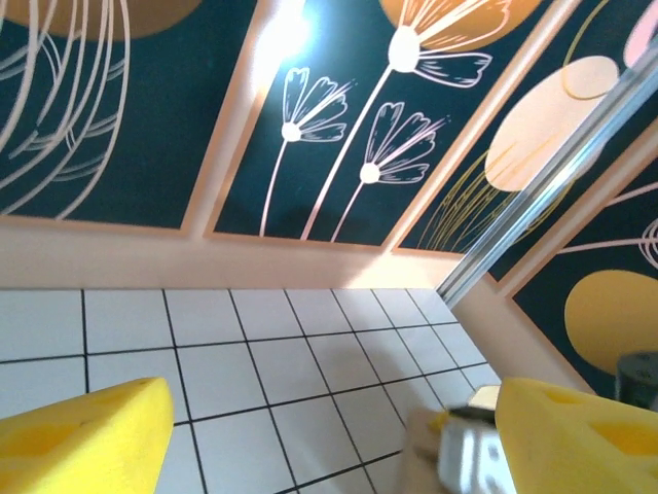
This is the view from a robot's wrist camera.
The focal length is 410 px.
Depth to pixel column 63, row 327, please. 469 mm.
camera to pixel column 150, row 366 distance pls 484 mm.
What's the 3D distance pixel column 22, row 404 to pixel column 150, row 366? 126 mm.
